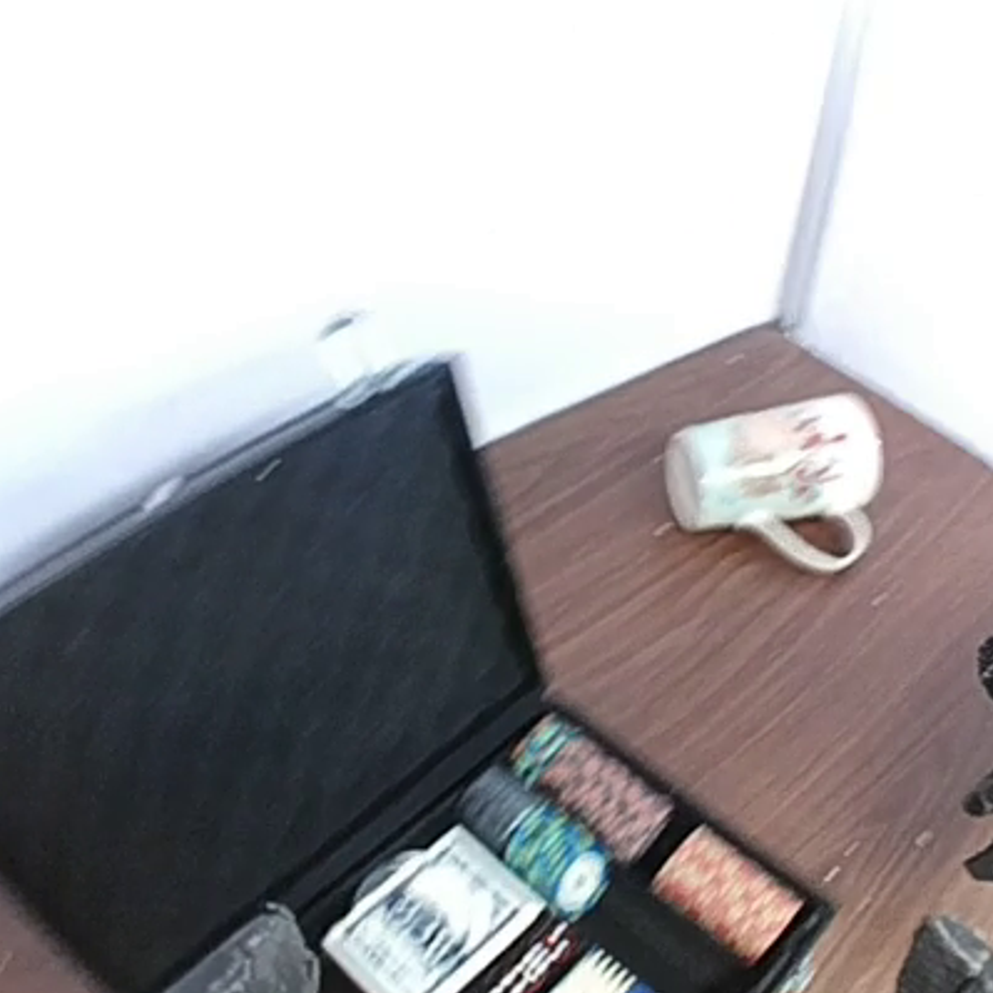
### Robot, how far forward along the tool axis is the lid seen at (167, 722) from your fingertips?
19.5 cm

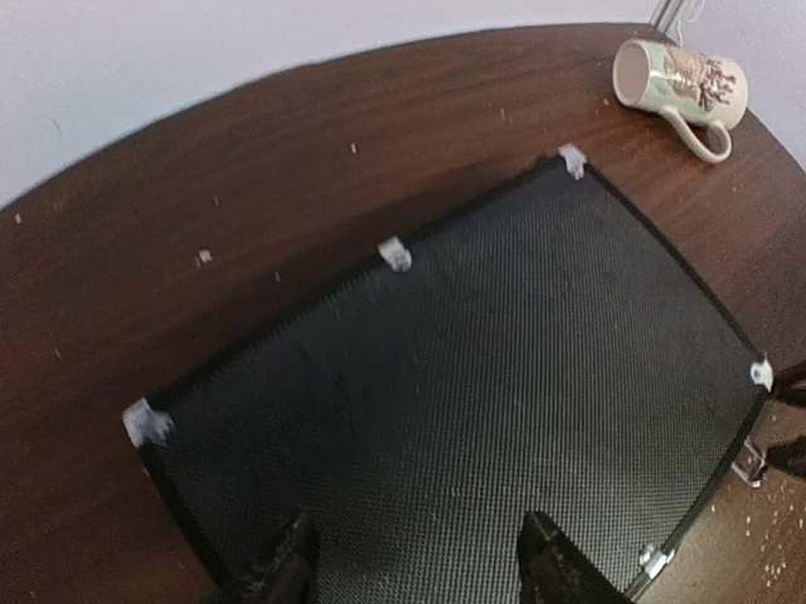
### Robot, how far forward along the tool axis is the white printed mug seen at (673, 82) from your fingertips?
33.0 cm

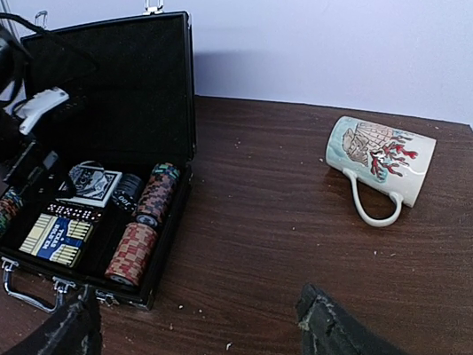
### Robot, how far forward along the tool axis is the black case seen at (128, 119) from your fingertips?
35.3 cm

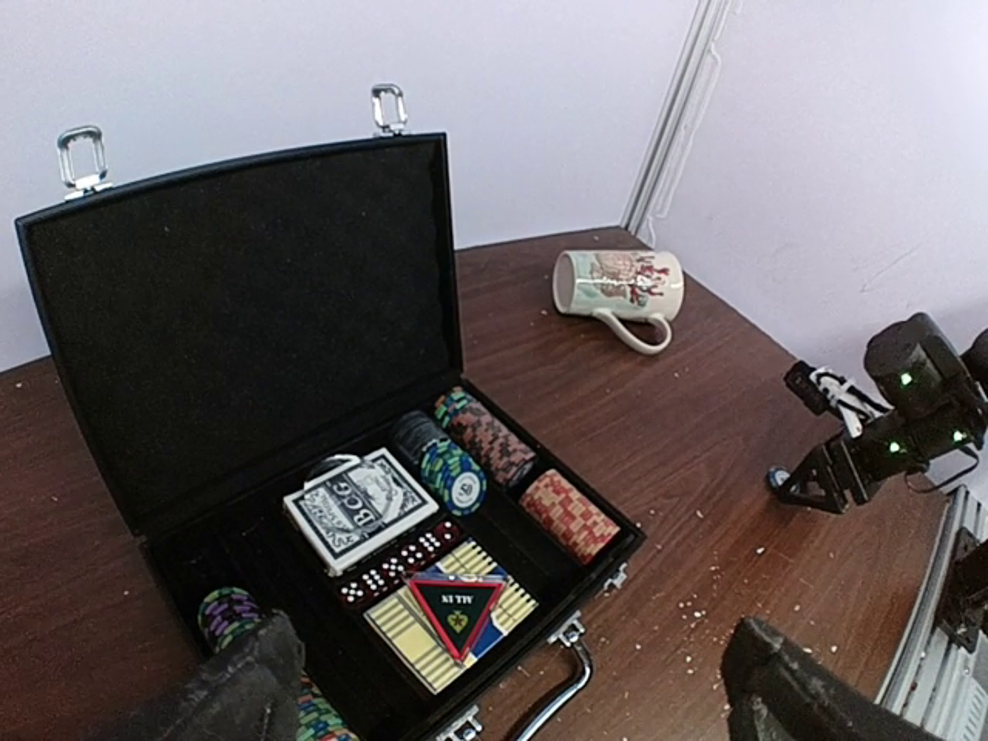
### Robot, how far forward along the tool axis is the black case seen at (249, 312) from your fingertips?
22.9 cm

